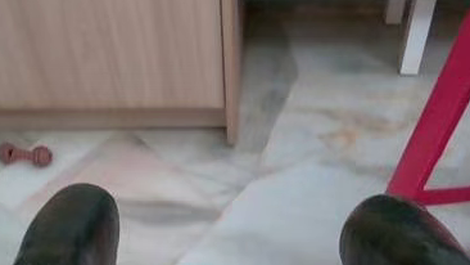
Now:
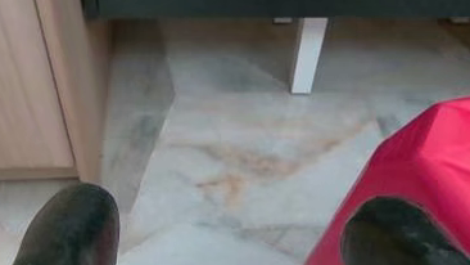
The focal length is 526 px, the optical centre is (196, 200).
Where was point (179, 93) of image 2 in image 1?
[302, 73]
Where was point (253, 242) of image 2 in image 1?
[366, 177]
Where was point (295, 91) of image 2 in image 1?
[404, 73]
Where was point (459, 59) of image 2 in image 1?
out of view
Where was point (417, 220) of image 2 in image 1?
on the gripper
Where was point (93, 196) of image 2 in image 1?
on the gripper
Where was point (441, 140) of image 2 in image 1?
out of view
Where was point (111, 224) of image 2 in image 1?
on the gripper
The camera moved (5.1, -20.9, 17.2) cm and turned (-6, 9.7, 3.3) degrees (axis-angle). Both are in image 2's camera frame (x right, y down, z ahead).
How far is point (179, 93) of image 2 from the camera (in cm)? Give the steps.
Match in image 1: (302, 73)
Lens distortion: small
Without the rotation = (302, 73) rotated by (6, -9.7, -3.3) degrees = (204, 12)
Shift in y = 12 - 93 = -81 px
Pixels from centre = 12 - 200 = -188 px
Depth = (focal length * move down - pixels from centre * move ahead) / shift = (526 * (-20.9) - (-188) * 17.2) / (-81) = (-10993.4 - (-3233.6)) / (-81) = -7759.8 / (-81) = 95.8 cm
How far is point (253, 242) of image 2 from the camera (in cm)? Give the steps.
Match in image 1: (366, 177)
Lens distortion: small
Without the rotation = (366, 177) rotated by (6, -9.7, -3.3) degrees = (270, 116)
Shift in y = 116 - 242 = -126 px
Pixels from centre = 116 - 200 = -84 px
Depth = (focal length * move down - pixels from centre * move ahead) / shift = (526 * (-20.9) - (-84) * 17.2) / (-126) = (-10993.4 - (-1444.8)) / (-126) = -9548.6 / (-126) = 75.8 cm
